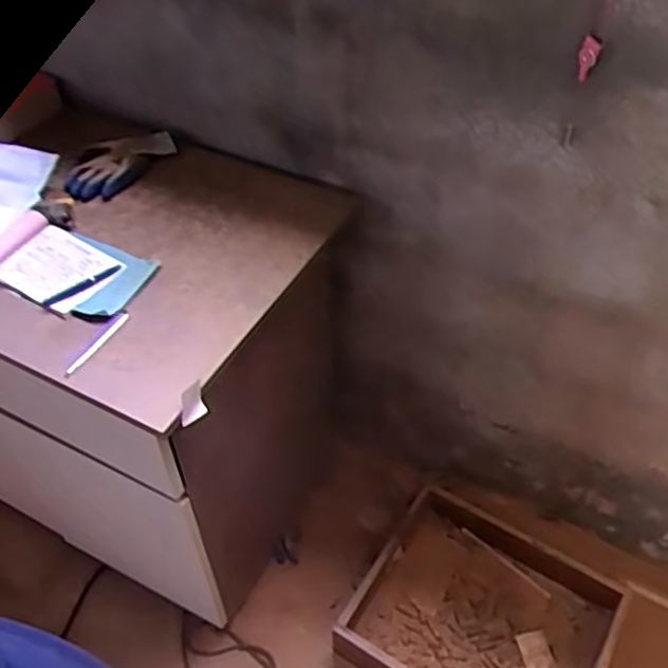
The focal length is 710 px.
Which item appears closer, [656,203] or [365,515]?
[656,203]

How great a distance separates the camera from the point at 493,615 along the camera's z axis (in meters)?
1.68

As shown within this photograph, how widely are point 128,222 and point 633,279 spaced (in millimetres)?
869

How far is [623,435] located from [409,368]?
1.591 feet

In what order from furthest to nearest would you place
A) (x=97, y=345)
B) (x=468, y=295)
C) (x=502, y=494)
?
(x=502, y=494)
(x=468, y=295)
(x=97, y=345)

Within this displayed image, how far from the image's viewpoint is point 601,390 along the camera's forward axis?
1.45 metres

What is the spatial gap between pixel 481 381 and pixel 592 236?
0.53 metres

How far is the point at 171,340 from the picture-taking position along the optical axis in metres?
1.05

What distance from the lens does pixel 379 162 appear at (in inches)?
49.70

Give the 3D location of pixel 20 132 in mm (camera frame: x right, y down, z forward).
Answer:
(-679, -436, 1544)

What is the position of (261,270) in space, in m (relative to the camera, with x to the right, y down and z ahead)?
(-0.119, -0.105, 1.167)

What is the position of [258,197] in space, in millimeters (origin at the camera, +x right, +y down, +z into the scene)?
(-140, -253, 1315)

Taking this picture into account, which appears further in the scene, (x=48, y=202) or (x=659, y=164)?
(x=48, y=202)

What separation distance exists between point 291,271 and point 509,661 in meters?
1.05

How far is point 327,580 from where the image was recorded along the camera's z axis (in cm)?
172.9

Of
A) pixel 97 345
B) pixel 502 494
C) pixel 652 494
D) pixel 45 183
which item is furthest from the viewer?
pixel 502 494

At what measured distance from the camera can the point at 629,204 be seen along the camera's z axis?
1.10m

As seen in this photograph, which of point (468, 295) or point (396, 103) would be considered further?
point (468, 295)

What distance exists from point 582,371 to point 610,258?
12.74 inches

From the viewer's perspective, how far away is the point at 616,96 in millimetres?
1004

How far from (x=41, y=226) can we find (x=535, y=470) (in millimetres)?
1221

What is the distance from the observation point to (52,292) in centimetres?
112.6

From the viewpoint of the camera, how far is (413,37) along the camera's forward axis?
3.339 feet
